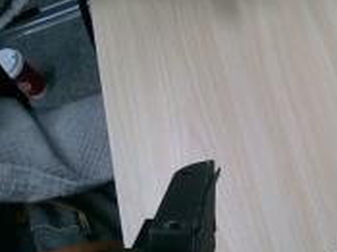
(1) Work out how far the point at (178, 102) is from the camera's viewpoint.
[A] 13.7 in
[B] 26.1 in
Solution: A
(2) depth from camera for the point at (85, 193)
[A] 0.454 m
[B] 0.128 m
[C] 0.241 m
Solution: A
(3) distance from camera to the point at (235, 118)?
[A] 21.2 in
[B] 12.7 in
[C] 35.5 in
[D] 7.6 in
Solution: B
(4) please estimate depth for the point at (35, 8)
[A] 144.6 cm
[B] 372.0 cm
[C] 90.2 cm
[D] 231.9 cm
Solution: A
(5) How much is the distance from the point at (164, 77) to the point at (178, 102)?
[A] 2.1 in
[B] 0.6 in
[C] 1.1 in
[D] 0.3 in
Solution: C
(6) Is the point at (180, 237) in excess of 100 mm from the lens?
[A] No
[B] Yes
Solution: A
